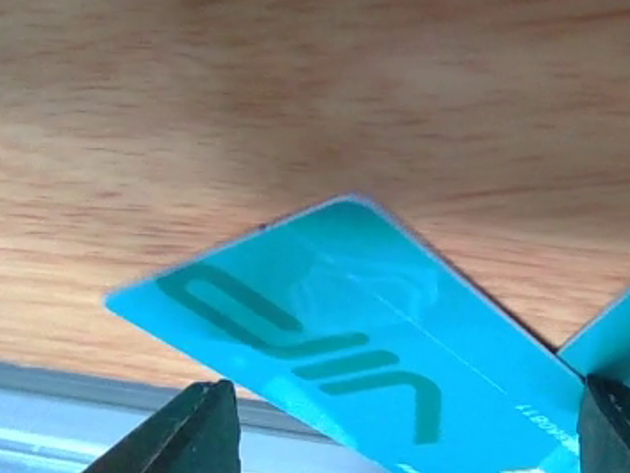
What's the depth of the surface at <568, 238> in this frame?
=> Close to 2.7in.
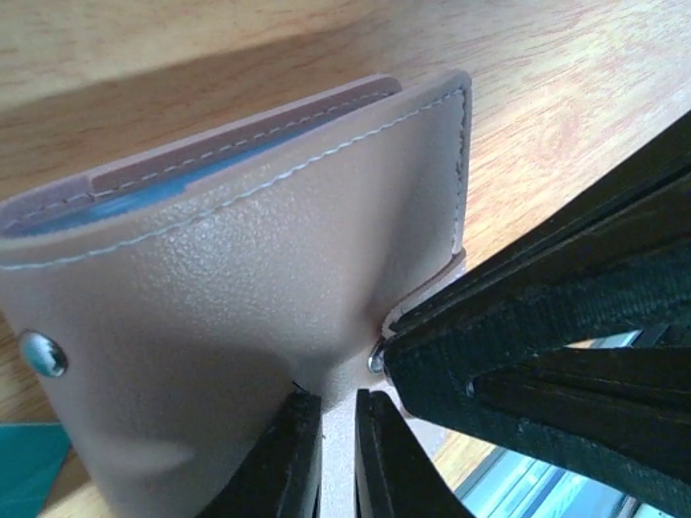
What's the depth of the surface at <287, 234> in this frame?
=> Close to 2.9in.
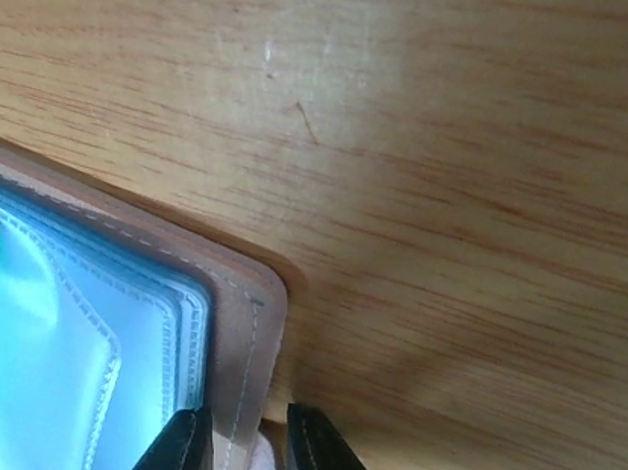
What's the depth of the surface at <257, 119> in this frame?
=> Close to 2.4in.
